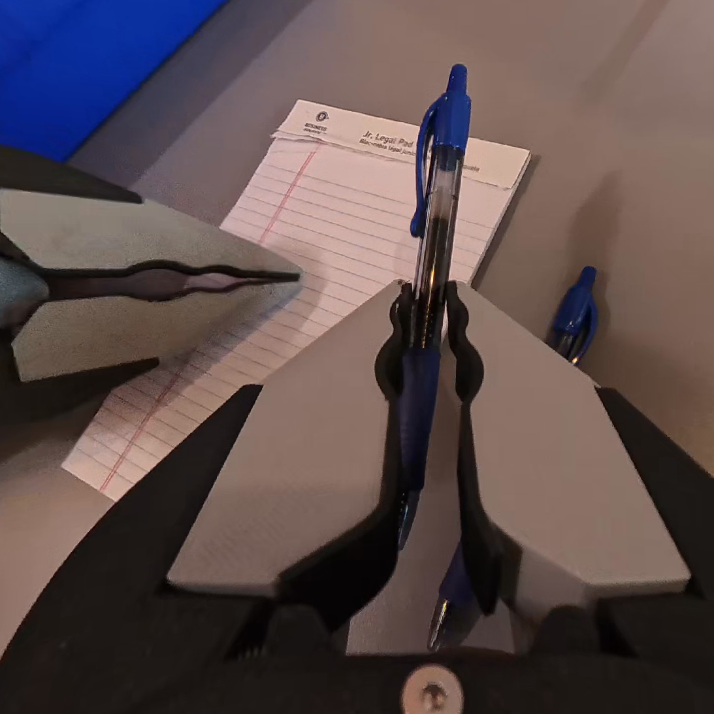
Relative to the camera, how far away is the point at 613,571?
0.203 feet

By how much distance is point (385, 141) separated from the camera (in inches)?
9.78

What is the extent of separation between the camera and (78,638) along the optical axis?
65mm

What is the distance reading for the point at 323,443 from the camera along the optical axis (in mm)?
85

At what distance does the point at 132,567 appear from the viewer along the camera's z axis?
0.07 m

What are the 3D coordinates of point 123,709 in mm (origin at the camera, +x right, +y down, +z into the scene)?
(-22, 34, 57)

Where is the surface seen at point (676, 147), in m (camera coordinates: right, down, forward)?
(0.133, -0.086, 0.194)

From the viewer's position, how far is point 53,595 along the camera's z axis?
2.73 inches

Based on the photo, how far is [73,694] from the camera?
0.06 metres

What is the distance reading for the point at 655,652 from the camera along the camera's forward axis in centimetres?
5.4

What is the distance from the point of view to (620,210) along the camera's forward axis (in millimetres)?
195
